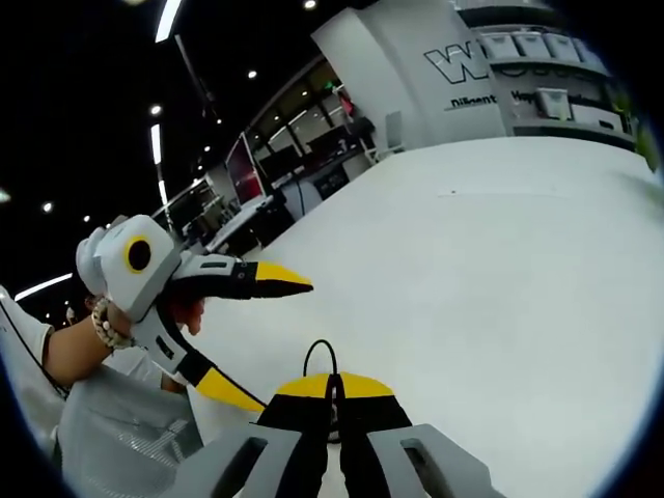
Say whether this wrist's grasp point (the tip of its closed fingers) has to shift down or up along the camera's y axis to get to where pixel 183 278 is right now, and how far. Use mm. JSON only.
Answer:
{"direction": "up", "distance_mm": 50}

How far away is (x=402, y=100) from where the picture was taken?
5.420 ft

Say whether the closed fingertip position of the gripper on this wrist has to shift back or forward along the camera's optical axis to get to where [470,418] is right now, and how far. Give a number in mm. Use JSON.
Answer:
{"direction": "back", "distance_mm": 20}

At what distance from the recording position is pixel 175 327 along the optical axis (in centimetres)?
13.9

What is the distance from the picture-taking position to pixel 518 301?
154mm

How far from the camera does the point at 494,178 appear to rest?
0.355 m

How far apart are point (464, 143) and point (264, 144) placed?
448.0cm

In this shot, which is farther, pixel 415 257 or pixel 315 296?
pixel 315 296

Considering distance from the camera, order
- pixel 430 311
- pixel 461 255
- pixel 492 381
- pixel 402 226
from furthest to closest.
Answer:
1. pixel 402 226
2. pixel 461 255
3. pixel 430 311
4. pixel 492 381

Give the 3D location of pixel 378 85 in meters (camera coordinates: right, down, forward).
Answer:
(0.445, -1.840, 1.649)

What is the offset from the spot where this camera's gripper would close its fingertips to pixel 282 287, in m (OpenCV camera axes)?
(-0.048, -0.043, 0.055)

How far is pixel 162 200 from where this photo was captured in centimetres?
386.5

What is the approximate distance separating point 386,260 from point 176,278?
26.3 centimetres

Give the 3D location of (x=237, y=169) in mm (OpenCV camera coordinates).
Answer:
(-375, -369, 727)

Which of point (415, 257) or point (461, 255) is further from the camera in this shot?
point (415, 257)

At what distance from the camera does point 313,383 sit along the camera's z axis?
0.088m

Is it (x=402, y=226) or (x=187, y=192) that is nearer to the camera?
(x=402, y=226)

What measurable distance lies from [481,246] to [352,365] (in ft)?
0.705

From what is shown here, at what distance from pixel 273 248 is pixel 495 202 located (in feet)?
1.815

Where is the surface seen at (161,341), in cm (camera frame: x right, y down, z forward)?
(-13.0, 5.7, 11.9)

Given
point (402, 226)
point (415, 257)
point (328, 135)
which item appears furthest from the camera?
point (328, 135)

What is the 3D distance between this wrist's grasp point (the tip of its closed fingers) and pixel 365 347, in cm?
9.0

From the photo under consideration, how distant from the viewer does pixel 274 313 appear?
0.333m

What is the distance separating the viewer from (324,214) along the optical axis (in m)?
0.642

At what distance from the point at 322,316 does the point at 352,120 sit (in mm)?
2469

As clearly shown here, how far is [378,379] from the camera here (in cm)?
17.3

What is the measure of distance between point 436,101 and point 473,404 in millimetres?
2473
